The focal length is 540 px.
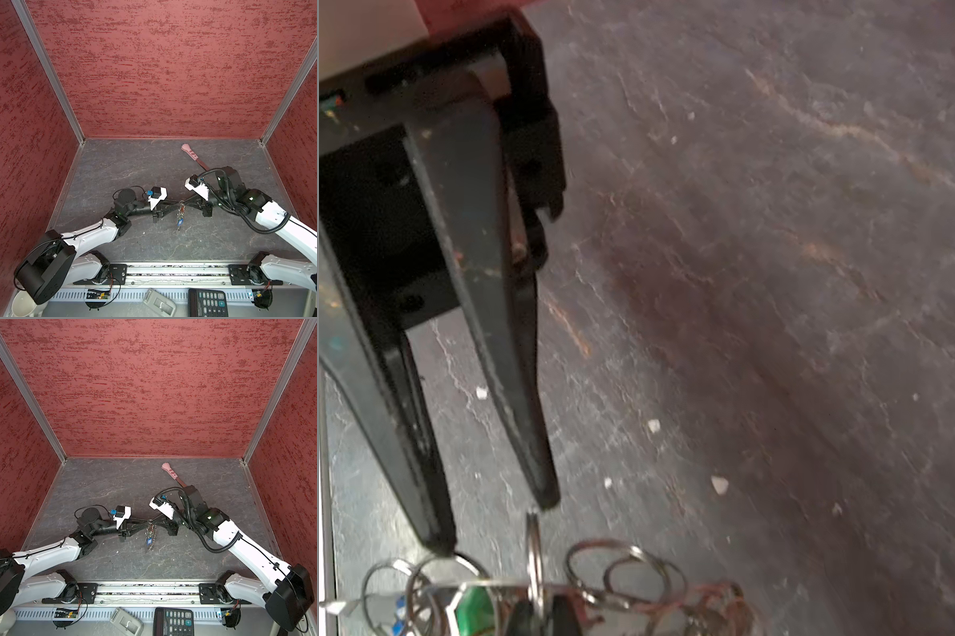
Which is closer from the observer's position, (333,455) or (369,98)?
(369,98)

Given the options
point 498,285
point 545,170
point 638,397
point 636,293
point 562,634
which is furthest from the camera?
point 636,293

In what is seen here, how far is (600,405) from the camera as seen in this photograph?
1.139ft

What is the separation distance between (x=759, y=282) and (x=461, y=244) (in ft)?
0.995

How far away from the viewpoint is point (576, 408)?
1.137ft

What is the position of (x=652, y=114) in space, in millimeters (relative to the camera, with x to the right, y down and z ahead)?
(8, -164, 478)

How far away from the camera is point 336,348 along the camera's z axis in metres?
0.099

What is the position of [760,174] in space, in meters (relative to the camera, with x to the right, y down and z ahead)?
(0.087, -0.102, 0.438)

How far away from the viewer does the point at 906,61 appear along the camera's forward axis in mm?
490

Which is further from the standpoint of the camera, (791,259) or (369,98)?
(791,259)

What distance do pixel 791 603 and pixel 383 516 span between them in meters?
0.234

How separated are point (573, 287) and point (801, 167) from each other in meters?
0.192

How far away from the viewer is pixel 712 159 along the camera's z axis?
1.470 feet

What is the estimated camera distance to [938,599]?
294 millimetres

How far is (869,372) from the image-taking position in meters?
0.354

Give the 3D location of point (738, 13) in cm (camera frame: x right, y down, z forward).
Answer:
(8.9, -26.8, 54.1)

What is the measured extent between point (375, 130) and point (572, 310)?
0.273 meters

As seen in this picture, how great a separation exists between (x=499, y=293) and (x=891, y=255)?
34.6 centimetres

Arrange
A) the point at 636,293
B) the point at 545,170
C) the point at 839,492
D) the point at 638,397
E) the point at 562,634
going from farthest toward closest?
1. the point at 636,293
2. the point at 638,397
3. the point at 839,492
4. the point at 545,170
5. the point at 562,634

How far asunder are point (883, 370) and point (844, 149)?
0.172 metres

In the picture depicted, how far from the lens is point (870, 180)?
0.429 m

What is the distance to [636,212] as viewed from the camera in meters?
0.426

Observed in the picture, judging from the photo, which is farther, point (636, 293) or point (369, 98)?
point (636, 293)
